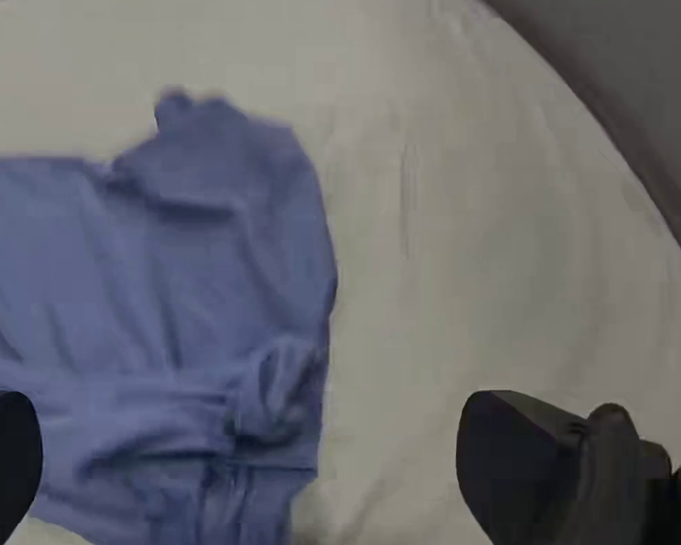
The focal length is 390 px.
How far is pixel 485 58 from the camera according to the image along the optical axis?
22.44 inches

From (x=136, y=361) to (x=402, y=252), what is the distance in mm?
220

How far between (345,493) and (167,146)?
0.32m

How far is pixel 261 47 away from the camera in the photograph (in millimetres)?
475

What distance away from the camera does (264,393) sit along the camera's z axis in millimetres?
243

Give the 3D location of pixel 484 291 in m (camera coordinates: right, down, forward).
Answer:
(0.120, 0.018, 0.319)

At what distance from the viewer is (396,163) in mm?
382

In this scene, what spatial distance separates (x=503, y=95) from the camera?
504mm

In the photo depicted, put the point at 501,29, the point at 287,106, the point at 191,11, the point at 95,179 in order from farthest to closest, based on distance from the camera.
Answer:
the point at 501,29 → the point at 191,11 → the point at 287,106 → the point at 95,179

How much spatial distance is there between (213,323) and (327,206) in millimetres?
142

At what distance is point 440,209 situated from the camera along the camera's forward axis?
0.36m

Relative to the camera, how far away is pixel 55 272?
0.829ft

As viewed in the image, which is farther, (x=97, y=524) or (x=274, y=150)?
(x=274, y=150)

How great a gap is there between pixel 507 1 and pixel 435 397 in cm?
84.0

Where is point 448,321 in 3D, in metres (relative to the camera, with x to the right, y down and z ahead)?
(0.084, 0.038, 0.298)

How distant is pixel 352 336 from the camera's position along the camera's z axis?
0.914 ft

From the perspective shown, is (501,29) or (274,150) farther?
(501,29)

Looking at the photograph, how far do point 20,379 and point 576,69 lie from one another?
83.3 cm

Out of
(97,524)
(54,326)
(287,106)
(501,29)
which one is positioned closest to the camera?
(97,524)

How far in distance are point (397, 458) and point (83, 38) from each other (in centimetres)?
69.8

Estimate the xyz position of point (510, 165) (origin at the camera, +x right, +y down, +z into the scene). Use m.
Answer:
(0.198, -0.113, 0.416)

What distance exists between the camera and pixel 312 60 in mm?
474

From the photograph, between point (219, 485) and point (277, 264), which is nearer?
point (219, 485)
